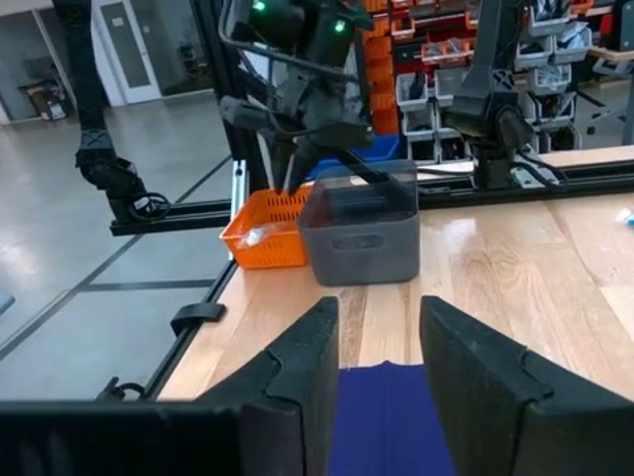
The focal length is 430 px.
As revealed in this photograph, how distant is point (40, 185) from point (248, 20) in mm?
4490

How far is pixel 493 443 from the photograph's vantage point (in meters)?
0.064

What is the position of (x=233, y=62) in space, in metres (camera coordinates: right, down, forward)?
(-0.111, -0.234, 0.575)

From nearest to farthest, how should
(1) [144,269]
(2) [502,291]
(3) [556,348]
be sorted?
(3) [556,348]
(2) [502,291]
(1) [144,269]

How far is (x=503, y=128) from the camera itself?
54.9cm

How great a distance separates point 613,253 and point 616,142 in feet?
9.122

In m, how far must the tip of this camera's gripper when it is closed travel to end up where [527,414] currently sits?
0.056

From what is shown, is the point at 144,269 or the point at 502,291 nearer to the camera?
the point at 502,291

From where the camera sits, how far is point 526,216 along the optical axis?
21.91 inches

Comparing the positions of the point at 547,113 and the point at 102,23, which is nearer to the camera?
the point at 547,113

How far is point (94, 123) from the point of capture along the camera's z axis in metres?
0.650

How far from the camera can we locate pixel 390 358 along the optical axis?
1.255 feet

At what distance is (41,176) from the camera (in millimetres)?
4321

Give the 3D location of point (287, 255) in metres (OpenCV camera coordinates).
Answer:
(-0.037, 0.022, 0.541)

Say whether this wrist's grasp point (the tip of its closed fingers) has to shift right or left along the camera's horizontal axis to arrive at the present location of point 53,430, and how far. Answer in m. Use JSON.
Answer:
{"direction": "left", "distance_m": 0.037}

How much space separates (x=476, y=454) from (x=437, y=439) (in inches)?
10.34

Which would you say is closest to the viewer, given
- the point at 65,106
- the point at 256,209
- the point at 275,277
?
the point at 275,277

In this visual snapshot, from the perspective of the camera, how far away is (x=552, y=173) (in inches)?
23.61

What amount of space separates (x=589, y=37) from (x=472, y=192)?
167.3cm

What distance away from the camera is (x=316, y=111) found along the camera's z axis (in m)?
0.435

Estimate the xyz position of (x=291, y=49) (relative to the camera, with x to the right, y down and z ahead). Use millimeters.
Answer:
(-25, -189, 429)

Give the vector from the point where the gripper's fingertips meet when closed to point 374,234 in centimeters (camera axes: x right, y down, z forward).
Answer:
(4.5, -2.2, 34.1)

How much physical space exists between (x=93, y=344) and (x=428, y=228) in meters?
1.686

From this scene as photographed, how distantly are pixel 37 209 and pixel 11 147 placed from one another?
2095 mm

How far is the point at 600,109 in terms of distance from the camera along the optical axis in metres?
3.071

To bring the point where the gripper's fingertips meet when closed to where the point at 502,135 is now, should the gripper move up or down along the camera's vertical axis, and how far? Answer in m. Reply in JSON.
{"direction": "up", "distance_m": 0.156}

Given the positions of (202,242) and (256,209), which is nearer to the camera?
(256,209)
